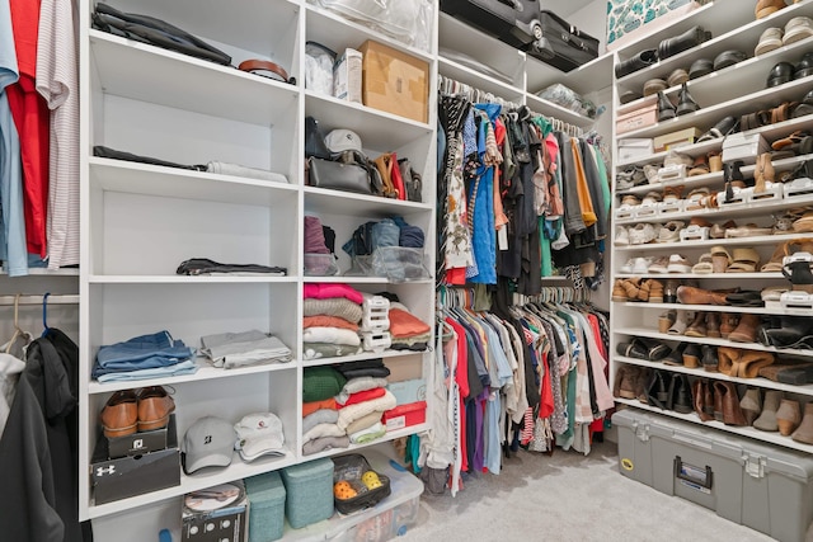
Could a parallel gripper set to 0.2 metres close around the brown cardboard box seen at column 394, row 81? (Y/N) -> N.
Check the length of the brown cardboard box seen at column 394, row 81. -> 0.42 metres.
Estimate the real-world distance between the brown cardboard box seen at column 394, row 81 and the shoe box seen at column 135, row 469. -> 1.71 metres.
